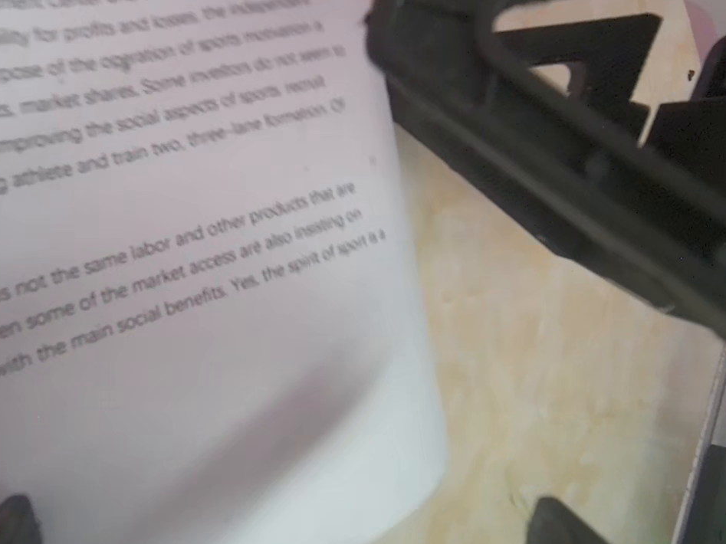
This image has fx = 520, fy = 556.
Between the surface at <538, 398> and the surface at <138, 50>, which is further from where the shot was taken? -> The surface at <538, 398>.
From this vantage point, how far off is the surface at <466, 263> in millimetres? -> 183 millimeters.
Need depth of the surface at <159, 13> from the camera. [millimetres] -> 102 millimeters.
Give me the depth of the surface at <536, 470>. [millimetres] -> 216 millimeters.
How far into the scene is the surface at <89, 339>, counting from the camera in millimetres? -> 95 millimeters.
